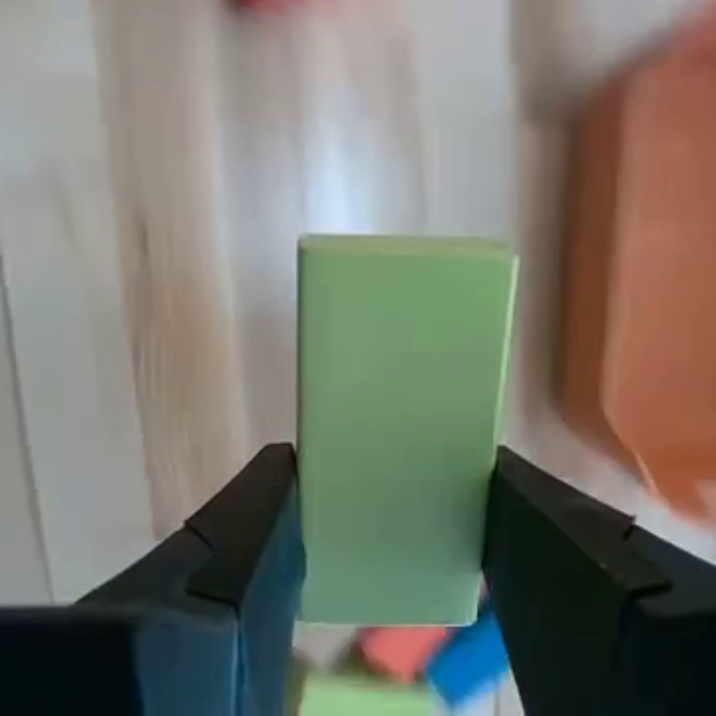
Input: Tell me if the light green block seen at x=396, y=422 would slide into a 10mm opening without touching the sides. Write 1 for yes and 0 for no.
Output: 0
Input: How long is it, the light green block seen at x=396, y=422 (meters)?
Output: 0.062m
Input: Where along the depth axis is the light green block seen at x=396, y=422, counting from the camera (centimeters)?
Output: 9.3cm
